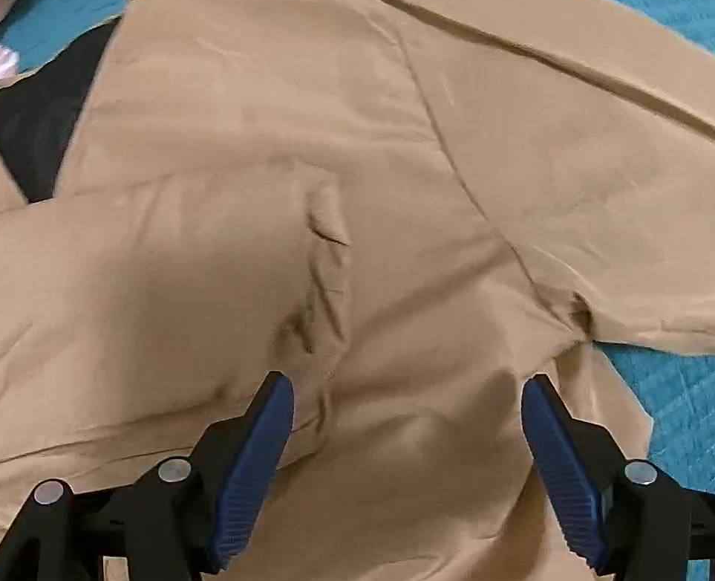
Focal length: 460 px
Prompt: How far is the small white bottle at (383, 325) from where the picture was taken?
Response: I can't see the small white bottle here.

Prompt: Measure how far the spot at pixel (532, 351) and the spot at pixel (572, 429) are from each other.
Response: 8.4 cm

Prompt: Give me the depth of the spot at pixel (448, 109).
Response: 18.8 cm

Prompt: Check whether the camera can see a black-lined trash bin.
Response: No

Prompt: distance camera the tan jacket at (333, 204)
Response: 18.1 cm

